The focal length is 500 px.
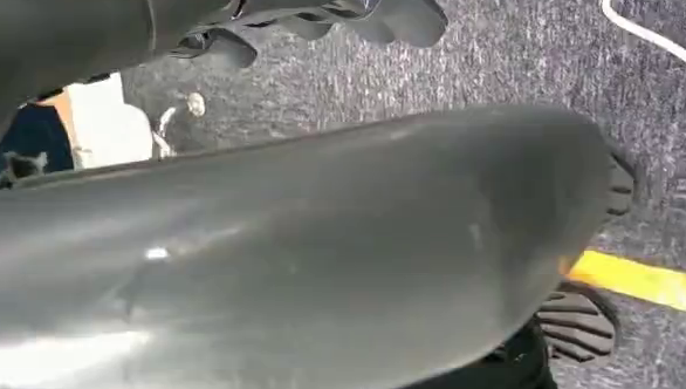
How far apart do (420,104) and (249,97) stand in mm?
335

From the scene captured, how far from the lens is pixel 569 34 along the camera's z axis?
537 mm

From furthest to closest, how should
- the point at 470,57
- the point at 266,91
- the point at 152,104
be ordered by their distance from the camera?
the point at 152,104 → the point at 266,91 → the point at 470,57

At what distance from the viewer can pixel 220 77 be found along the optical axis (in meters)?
0.900

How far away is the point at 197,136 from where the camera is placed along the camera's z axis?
39.36 inches

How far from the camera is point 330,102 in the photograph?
0.765m

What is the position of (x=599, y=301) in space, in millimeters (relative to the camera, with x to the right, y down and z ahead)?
(301, 125, 611)

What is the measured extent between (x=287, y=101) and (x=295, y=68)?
59mm

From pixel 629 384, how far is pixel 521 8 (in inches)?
18.16

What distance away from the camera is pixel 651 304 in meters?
0.578

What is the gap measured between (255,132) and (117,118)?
376 mm

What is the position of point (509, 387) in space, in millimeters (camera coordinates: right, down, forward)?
(80, 93, 251)

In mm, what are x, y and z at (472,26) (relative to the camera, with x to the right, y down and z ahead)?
(154, -202, 598)

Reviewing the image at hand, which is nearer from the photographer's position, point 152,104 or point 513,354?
point 513,354

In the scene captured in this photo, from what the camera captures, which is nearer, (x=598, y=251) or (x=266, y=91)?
(x=598, y=251)

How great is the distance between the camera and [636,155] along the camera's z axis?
0.537 m

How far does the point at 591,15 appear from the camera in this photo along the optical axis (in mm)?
518

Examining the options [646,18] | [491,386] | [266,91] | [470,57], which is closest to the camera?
[491,386]

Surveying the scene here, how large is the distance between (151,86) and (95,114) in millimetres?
154

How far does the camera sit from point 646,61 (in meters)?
0.503

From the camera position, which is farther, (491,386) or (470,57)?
(470,57)

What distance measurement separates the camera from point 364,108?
0.729 meters

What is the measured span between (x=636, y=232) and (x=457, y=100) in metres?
0.249
